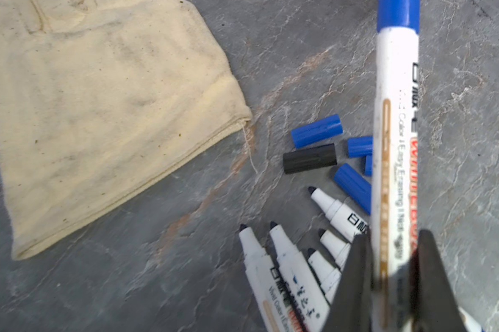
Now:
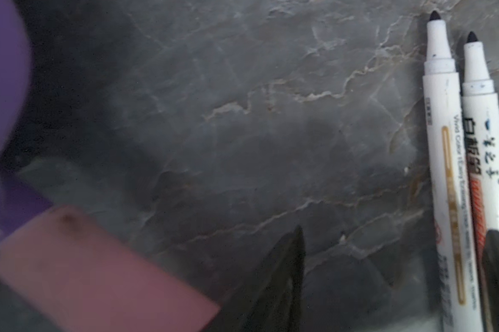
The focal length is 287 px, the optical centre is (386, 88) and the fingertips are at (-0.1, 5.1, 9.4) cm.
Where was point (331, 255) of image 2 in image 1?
out of view
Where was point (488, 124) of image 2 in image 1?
[295, 278]
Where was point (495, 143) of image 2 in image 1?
[305, 288]
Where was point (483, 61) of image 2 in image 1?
[284, 235]
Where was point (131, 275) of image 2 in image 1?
out of view
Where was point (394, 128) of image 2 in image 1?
[241, 322]
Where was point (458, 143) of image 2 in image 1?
[278, 306]
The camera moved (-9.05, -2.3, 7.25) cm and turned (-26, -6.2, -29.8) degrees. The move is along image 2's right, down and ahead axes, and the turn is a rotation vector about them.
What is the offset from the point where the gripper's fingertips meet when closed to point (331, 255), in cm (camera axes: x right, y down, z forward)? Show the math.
In image 1: out of view, so can't triangulate
Depth: about 10.8 cm
Right of the camera: about -2.1 cm
Down from the camera: about 5.9 cm
Offset = (right, down, depth) - fingertips = (-2.1, 5.9, 10.8) - (-0.1, 5.1, 9.4) = (-2.0, 0.8, 1.4) cm
Would closing now pinch that exact spot? maybe
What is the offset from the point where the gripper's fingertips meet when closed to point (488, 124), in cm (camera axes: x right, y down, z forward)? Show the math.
In image 1: (295, 278)
Lens distortion: small
Without the rotation = (295, 278) rotated by (26, 6.2, 29.8) degrees = (298, 78)
Shift in x = 298 - 488 = -190 px
Pixels from centre = 298 - 386 = -88 px
Depth = (focal length * move right - pixels from centre * move ahead) / shift = (287 * (-9.05) - (-88) * 7.25) / (-190) = (-2597.35 - (-638)) / (-190) = -1959.35 / (-190) = 10.3 cm
Right of the camera = (x - centre x) * depth / focal length = (488 - 386) * 10.3 / 287 = 3.7 cm
Down from the camera = (y - centre y) * depth / focal length = (124 - 88) * 10.3 / 287 = 1.3 cm
Offset = (right, down, depth) - fingertips = (3.7, 1.3, 10.3) - (-0.1, 5.1, 9.4) = (3.8, -3.8, 0.9) cm
Would closing now pinch that exact spot? no
